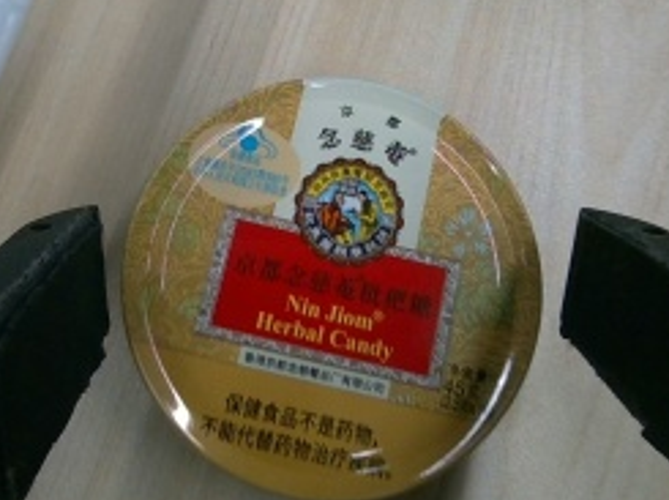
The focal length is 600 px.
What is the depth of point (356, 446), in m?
0.09
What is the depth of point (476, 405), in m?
0.10
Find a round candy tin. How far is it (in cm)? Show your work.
Position in the image: (334, 271)
Edge pixels: (184, 140), (479, 436)
Apparent span = √((479 − 184)² + (436 − 140)²) = 418 px
True span ≈ 6.9 cm
Distance = focal length × true span ÷ apparent span = 600 × 6.9 ÷ 418 = 9.9 cm
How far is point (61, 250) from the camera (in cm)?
8.1
